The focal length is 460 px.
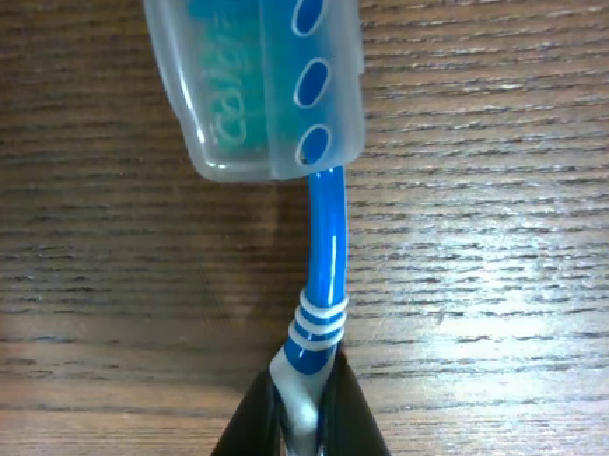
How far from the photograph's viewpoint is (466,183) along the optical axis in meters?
0.078

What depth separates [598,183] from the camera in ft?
0.255

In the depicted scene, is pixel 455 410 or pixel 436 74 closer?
pixel 436 74

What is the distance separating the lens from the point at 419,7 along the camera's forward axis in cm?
6.5

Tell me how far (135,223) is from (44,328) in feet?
0.108

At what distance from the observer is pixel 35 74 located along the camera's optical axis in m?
0.067

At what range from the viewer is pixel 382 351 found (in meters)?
0.094

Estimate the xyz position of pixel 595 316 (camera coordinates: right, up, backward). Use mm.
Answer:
(57, -17, -90)

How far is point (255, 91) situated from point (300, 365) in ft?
0.163

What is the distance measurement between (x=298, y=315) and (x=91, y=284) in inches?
1.57

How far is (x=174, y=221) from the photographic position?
0.079 metres

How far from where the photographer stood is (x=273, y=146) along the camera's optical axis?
70mm

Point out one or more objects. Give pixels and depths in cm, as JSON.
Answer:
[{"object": "toothbrush", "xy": [325, 244], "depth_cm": 7.6}]

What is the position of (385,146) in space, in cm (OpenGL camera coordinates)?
(1.3, 1.3, -7.4)

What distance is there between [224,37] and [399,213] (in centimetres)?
4.0

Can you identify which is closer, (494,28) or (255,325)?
(494,28)

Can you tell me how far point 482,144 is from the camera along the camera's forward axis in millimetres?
74
